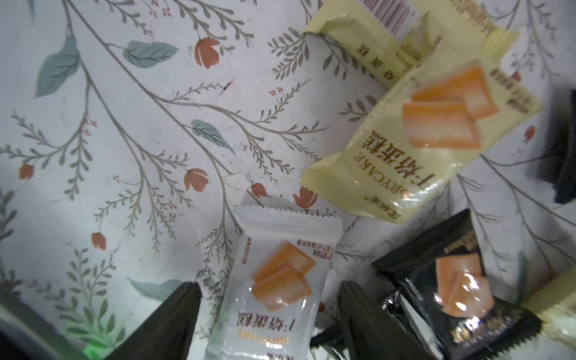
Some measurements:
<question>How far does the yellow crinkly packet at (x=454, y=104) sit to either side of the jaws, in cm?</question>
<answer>right: 6.5 centimetres</answer>
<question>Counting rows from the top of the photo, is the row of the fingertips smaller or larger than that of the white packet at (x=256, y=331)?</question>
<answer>smaller</answer>
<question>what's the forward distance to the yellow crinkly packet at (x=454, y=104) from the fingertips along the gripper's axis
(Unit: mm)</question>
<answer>14 millimetres</answer>
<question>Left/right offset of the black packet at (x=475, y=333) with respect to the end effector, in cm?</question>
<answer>right: 10.2 centimetres</answer>
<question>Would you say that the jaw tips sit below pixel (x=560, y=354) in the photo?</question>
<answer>no</answer>
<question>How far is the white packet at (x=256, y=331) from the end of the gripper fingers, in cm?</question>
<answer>1.9 centimetres</answer>
